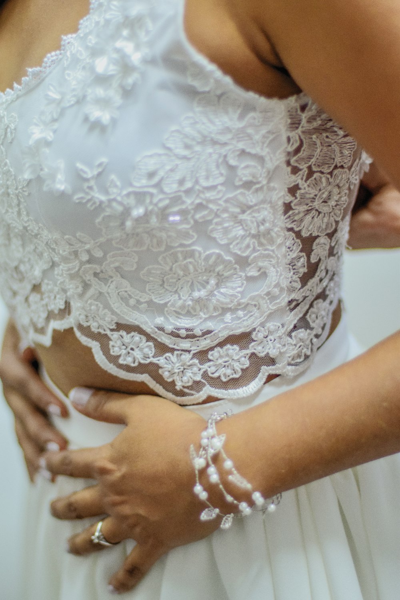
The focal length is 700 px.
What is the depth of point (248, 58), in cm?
40.2
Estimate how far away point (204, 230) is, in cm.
45.2
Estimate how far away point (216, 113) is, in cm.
42.5
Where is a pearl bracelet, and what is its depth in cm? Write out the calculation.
Pixel: (214, 477)
Edges: (202, 432), (244, 516)
Span in the image = √((244 - 202)² + (516 - 432)²) = 94 px
Physical span ≈ 6.0 cm
Depth = focal length · physical span / span in the image = 700 · 6.0 / 94 = 44.7 cm
